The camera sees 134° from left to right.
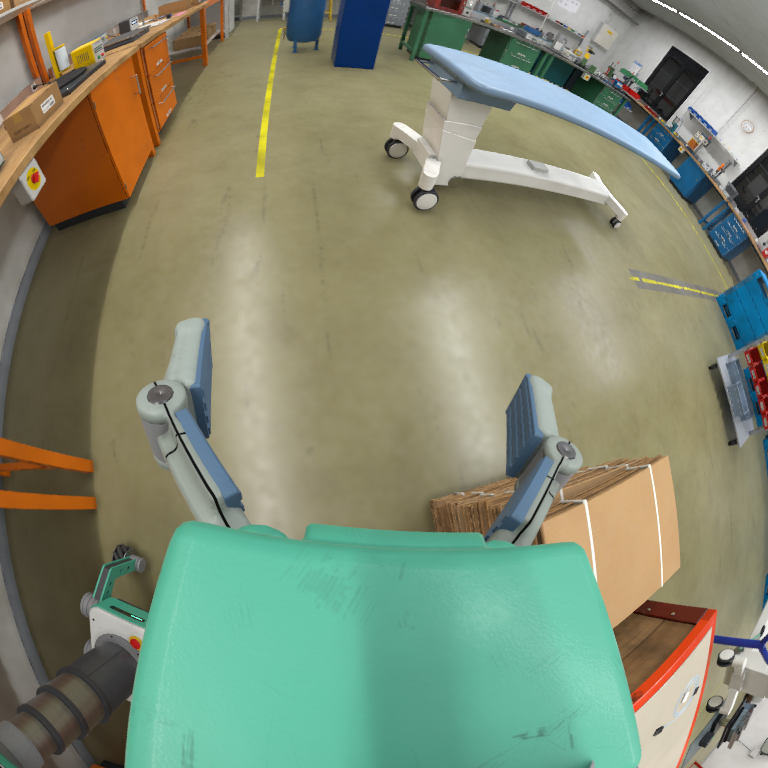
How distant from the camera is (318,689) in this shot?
0.025 metres

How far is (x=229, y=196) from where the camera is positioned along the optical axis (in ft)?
4.810

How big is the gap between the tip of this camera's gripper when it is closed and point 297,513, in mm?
1114

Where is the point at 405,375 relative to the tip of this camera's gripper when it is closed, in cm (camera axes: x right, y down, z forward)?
(9.3, -2.9, 121.4)

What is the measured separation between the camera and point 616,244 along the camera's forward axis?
2143 millimetres

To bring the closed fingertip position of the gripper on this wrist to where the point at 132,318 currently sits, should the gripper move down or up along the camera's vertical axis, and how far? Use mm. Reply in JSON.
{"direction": "up", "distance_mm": 290}

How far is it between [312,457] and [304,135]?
2.081 metres

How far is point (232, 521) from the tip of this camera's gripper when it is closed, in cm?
8.0

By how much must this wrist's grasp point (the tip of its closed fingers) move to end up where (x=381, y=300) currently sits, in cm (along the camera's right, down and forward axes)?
(-0.6, -36.6, 130.4)

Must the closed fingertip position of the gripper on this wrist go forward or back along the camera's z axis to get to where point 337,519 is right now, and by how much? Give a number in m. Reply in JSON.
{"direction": "forward", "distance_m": 0.985}

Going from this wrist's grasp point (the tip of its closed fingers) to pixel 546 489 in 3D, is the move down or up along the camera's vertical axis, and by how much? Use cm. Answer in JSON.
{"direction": "down", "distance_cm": 3.5}

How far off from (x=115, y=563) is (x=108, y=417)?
0.600 m

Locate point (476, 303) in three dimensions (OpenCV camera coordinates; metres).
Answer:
(0.456, -0.397, 1.542)

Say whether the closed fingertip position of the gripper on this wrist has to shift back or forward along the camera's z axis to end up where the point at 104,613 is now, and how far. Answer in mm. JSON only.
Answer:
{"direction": "forward", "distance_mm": 378}

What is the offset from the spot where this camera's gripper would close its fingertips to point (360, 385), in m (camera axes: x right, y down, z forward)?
(-0.088, 0.012, 1.162)

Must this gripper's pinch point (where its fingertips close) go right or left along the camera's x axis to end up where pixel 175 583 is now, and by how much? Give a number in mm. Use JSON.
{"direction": "left", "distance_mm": 21}

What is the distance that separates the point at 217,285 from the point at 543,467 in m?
1.517

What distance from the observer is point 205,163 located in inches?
60.00

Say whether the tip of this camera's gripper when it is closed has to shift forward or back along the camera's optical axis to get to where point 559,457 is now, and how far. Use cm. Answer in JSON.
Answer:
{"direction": "back", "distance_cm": 3.8}

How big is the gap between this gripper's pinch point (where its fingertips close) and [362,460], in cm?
111.3
